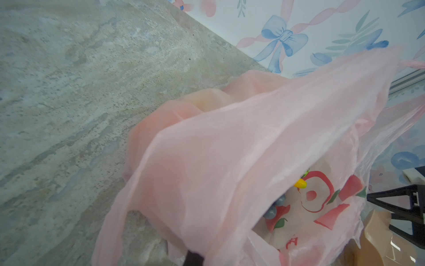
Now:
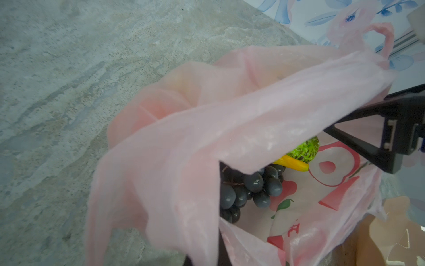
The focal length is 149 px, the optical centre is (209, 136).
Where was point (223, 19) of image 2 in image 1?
[225, 69]
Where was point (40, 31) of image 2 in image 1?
[39, 79]
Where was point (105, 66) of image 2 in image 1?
[108, 118]
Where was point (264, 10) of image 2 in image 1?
[259, 60]
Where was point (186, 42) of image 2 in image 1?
[192, 91]
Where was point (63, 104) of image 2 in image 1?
[53, 168]
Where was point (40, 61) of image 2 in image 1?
[32, 115]
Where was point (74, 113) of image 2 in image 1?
[64, 178]
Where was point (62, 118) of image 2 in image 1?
[48, 186]
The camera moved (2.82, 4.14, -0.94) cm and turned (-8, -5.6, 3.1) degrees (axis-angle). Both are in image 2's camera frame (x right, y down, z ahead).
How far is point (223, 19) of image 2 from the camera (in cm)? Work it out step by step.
In image 1: (225, 69)
Lens distortion: small, but non-square pixels can throw off triangulation
Estimated depth ~ 29.9 cm
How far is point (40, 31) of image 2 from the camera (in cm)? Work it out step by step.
In image 1: (39, 79)
Lens distortion: small, but non-square pixels can throw off triangulation
Estimated depth ~ 15.4 cm
